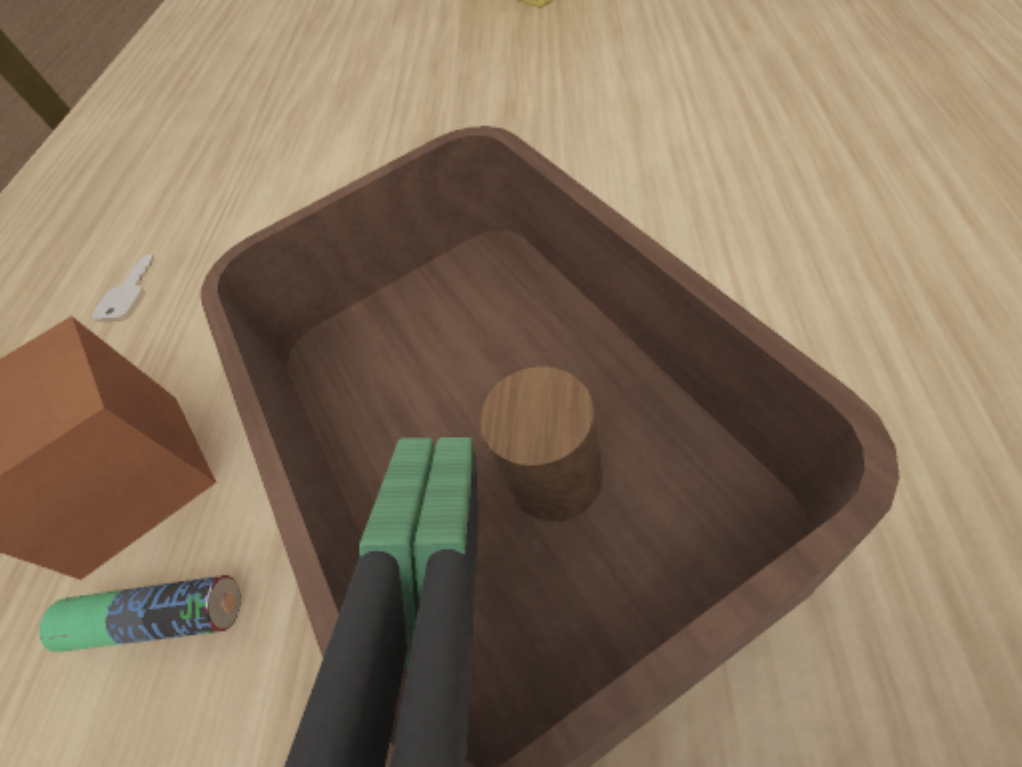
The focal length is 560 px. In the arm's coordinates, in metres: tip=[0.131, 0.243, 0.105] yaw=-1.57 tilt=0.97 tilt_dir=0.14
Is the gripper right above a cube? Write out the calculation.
Cube: at (86, 452)
Where the gripper would land if lowered straight down: (477, 541)
Offset right in the picture ≈ -0.099 m
Offset up in the picture ≈ 0.022 m
Picture right, in the arm's axes = (cos(yaw), sin(yaw)) = (cos(-1.57), sin(-1.57)) = (0.001, -1.000)
Picture up, in the arm's axes = (-sin(yaw), cos(yaw)) = (1.000, 0.001)
Move = offset right × picture right + offset up × picture up = -0.099 × (0.001, -1.000) + 0.022 × (1.000, 0.001) = (0.022, 0.099) m
Target = tip + move = (0.131, 0.243) + (0.022, 0.099) = (0.153, 0.342) m
Distance to move = √(0.022² + 0.099²) = 0.101 m
Lined up (within 0.02 m)? 0.101 ≥ 0.02, so no
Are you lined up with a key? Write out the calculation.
Key: at (124, 294)
Where the gripper would land if lowered straight down: (477, 541)
Offset right in the picture ≈ -0.162 m
Offset up in the picture ≈ 0.127 m
Picture right, in the arm's axes = (cos(yaw), sin(yaw)) = (cos(-1.57), sin(-1.57)) = (0.001, -1.000)
Picture up, in the arm's axes = (-sin(yaw), cos(yaw)) = (1.000, 0.001)
Move = offset right × picture right + offset up × picture up = -0.162 × (0.001, -1.000) + 0.127 × (1.000, 0.001) = (0.127, 0.162) m
Target = tip + move = (0.131, 0.243) + (0.127, 0.162) = (0.258, 0.405) m
Distance to move = √(0.127² + 0.162²) = 0.206 m
Lined up (within 0.02 m)? 0.206 ≥ 0.02, so no
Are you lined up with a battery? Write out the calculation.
Battery: at (140, 614)
Where the gripper would land if lowered straight down: (477, 541)
Offset right in the picture ≈ -0.088 m
Offset up in the picture ≈ -0.015 m
Picture right, in the arm's axes = (cos(yaw), sin(yaw)) = (cos(-1.57), sin(-1.57)) = (0.001, -1.000)
Picture up, in the arm's axes = (-sin(yaw), cos(yaw)) = (1.000, 0.001)
Move = offset right × picture right + offset up × picture up = -0.088 × (0.001, -1.000) + (-0.015) × (1.000, 0.001) = (-0.015, 0.088) m
Target = tip + move = (0.131, 0.243) + (-0.015, 0.088) = (0.116, 0.331) m
Distance to move = √((-0.015)² + 0.088²) = 0.089 m
Lined up (within 0.02 m)? 0.089 ≥ 0.02, so no
